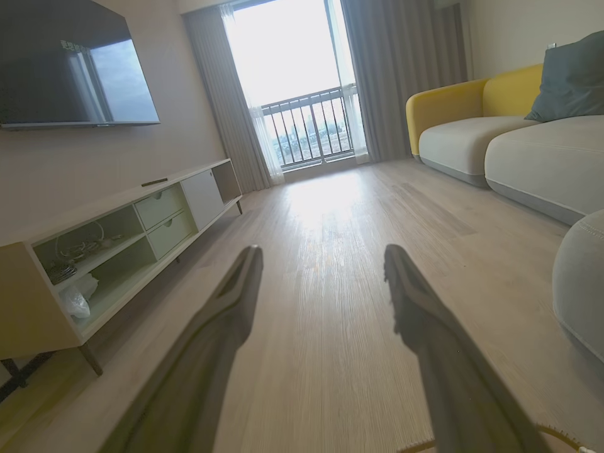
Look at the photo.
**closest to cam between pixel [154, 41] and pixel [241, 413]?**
pixel [241, 413]

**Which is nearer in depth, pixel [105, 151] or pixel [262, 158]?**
pixel [105, 151]

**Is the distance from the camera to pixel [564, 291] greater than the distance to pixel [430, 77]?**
no

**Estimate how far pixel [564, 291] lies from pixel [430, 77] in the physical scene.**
around 3.30 m

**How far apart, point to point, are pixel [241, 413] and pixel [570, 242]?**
around 0.82 m

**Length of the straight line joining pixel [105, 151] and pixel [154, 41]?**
around 1.32 m

